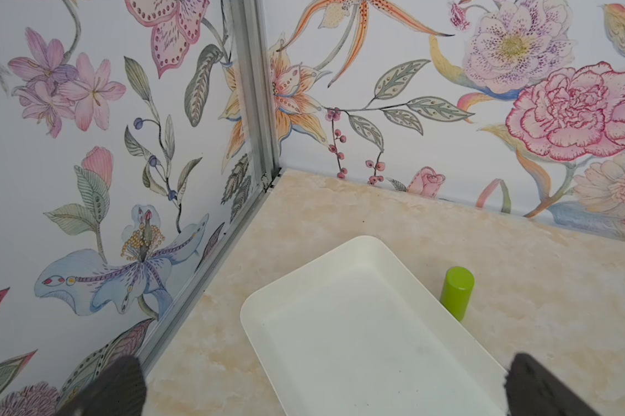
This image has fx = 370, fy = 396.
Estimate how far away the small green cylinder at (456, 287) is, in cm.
39.4
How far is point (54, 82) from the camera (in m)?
0.302
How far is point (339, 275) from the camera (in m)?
0.471
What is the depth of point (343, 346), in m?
0.401
